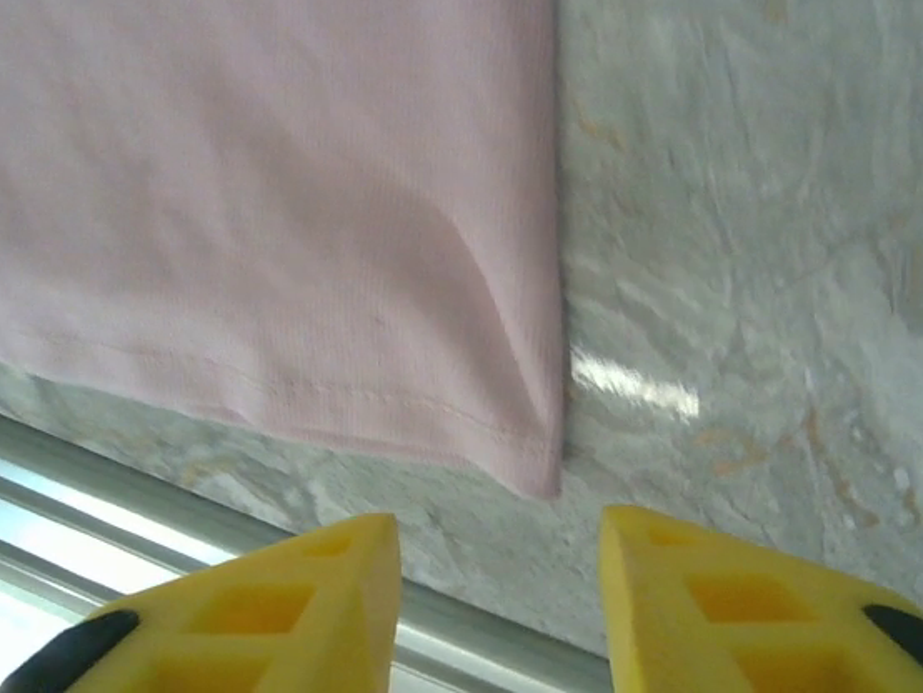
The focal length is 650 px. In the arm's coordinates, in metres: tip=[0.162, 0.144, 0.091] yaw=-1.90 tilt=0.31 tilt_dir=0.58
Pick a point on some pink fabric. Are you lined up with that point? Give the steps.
Pink fabric: pixel (254, 117)
Going straight down, the gripper lands at: (572, 351)
Error right in the picture ≈ -0.086 m
Error up in the picture ≈ 0.062 m
Picture right, in the arm's axes = (cos(yaw), sin(yaw)) = (cos(-1.90), sin(-1.90)) = (-0.323, -0.946)
Picture up, in the arm's axes = (-sin(yaw), cos(yaw)) = (0.946, -0.323)
Move = error right · picture right + error up · picture up = -0.086 · (-0.323, -0.946) + 0.062 · (0.946, -0.323) = (0.086, 0.061) m
Goal = tip + move = (0.162, 0.144) + (0.086, 0.061) = (0.248, 0.205) m
Distance to move = √(0.086² + 0.061²) = 0.105 m
Lined up (within 0.02 m)? 0.105 ≥ 0.02, so no
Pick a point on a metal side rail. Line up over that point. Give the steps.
Metal side rail: pixel (62, 522)
Going straight down, the gripper lands at: (572, 351)
Error right in the picture ≈ -0.185 m
Error up in the picture ≈ -0.078 m
Picture right, in the arm's axes = (cos(yaw), sin(yaw)) = (cos(-1.90), sin(-1.90)) = (-0.323, -0.946)
Picture up, in the arm's axes = (-sin(yaw), cos(yaw)) = (0.946, -0.323)
Move = error right · picture right + error up · picture up = -0.185 · (-0.323, -0.946) + (-0.078) · (0.946, -0.323) = (-0.014, 0.200) m
Goal = tip + move = (0.162, 0.144) + (-0.014, 0.200) = (0.148, 0.344) m
Distance to move = √((-0.014)² + 0.200²) = 0.200 m
Already lined up (within 0.02 m)? 0.200 ≥ 0.02, so no
